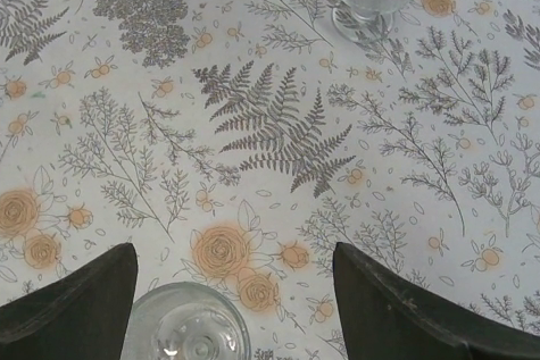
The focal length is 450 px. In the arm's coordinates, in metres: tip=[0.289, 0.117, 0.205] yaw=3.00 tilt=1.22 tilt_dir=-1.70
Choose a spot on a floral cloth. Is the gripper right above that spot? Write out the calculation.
Floral cloth: pixel (90, 92)
Spot straight below the gripper: (244, 311)
Offset right in the image ~ -0.134 m
Offset up in the image ~ 0.185 m
Image right, in the arm's axes = (cos(yaw), sin(yaw)) = (cos(3.00), sin(3.00)) = (-0.990, 0.141)
Image up, in the arm's axes = (-sin(yaw), cos(yaw)) = (-0.141, -0.990)
Move = offset right * image right + offset up * image up = -0.134 * (-0.990, 0.141) + 0.185 * (-0.141, -0.990) = (0.107, -0.202) m
Goal = tip + move = (0.289, 0.117) + (0.107, -0.202) = (0.396, -0.085) m
Length of the move = sqrt(0.107**2 + (-0.202)**2) = 0.229 m
Lined up (within 0.02 m)? 0.229 >= 0.02, so no
